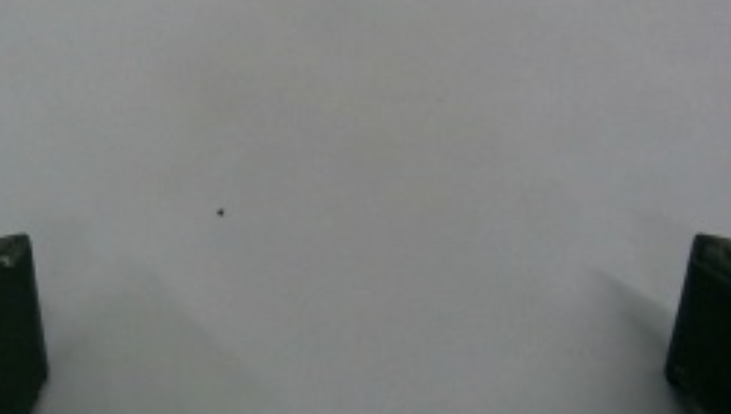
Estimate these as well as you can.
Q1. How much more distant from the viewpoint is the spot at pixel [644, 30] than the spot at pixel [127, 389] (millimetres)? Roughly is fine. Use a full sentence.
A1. How much farther the spot at pixel [644, 30] is than the spot at pixel [127, 389] from the camera: 40 millimeters.

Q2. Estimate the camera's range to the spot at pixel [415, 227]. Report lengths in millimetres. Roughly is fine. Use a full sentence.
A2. The scene depth at the spot at pixel [415, 227] is 108 millimeters.

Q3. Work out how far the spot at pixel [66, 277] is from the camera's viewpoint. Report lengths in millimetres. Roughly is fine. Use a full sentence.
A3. The distance between the camera and the spot at pixel [66, 277] comes out to 98 millimeters.

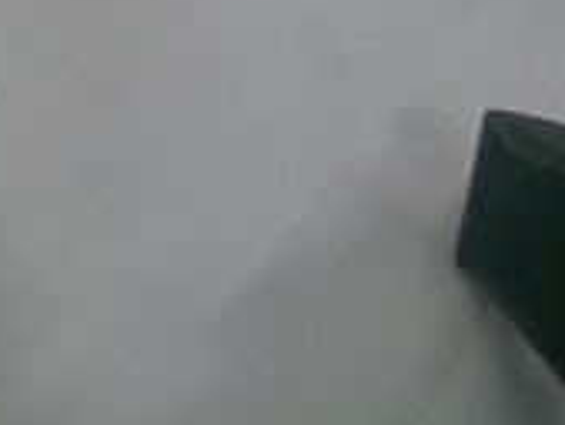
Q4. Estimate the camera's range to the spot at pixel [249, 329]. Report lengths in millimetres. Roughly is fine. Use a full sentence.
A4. The scene depth at the spot at pixel [249, 329] is 102 millimeters.

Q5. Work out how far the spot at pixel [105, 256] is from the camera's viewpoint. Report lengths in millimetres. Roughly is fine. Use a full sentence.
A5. The distance between the camera and the spot at pixel [105, 256] comes out to 101 millimeters.

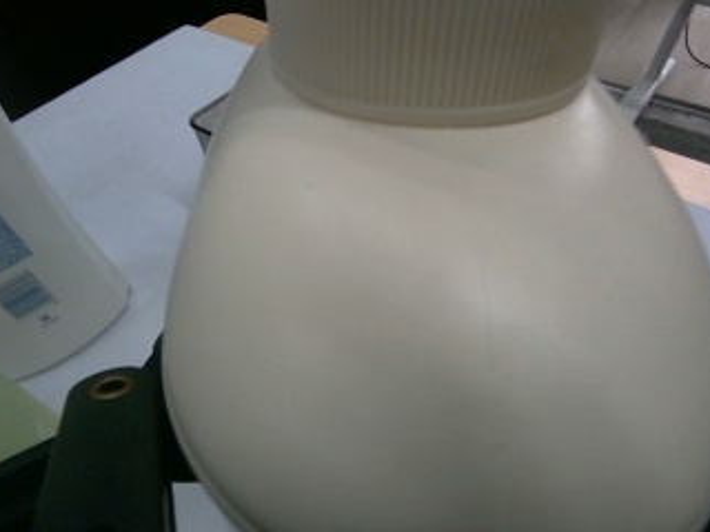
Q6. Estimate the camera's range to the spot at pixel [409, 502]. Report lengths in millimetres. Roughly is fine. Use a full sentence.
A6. The scene depth at the spot at pixel [409, 502] is 58 millimeters.

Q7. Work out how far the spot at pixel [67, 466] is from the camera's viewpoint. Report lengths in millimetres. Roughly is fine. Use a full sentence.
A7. The distance between the camera and the spot at pixel [67, 466] comes out to 62 millimeters.

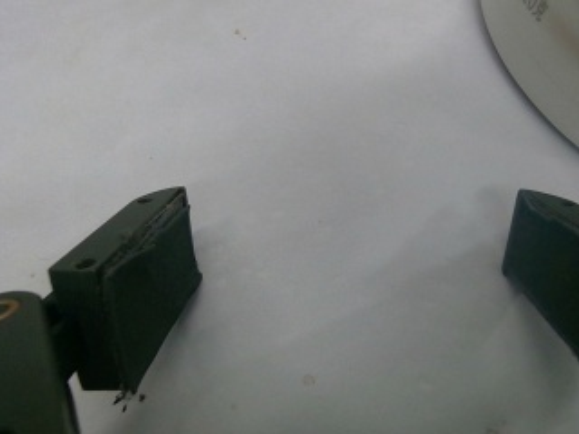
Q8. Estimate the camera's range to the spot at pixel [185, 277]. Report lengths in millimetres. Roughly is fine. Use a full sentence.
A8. The scene depth at the spot at pixel [185, 277] is 92 millimeters.

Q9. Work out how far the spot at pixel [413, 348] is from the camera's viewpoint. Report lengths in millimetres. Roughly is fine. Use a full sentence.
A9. The distance between the camera and the spot at pixel [413, 348] comes out to 94 millimeters.

